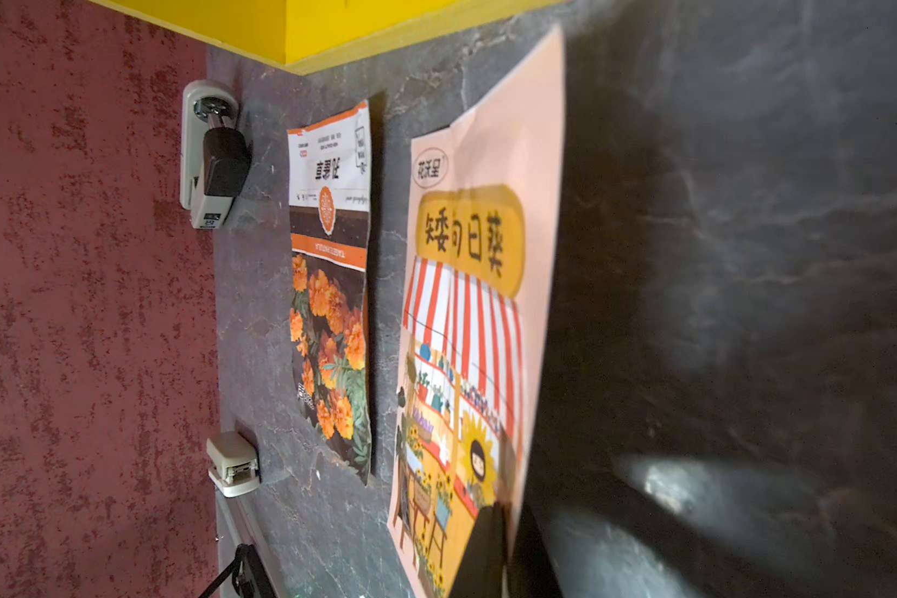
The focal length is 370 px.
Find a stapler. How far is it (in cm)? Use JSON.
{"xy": [215, 155], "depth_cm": 29.2}
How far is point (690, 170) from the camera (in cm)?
7.9
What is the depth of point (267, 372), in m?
0.322
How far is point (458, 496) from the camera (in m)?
0.116
